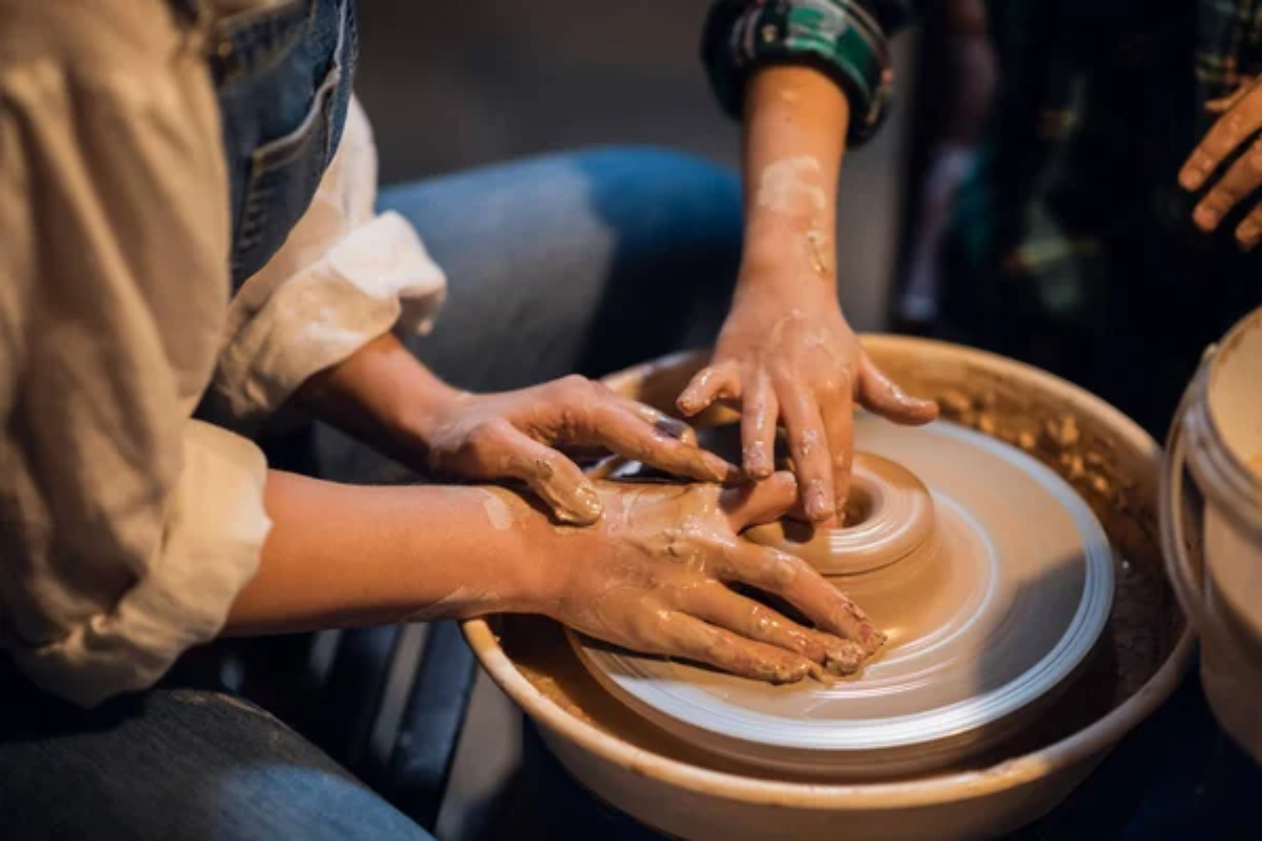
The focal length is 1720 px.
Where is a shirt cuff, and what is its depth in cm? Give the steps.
Location: (171, 581)
Edge pixels: (76, 703), (261, 453)
Apparent span = sqrt((261 - 76)^2 + (703 - 453)^2) = 311 px
Physical span ≈ 14.0 cm
Distance from the camera = focal length * physical span / apparent span = 1720 * 14.0 / 311 = 77.4 cm
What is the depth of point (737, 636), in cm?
85.7
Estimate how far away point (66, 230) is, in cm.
70.2
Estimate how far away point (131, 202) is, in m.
0.71
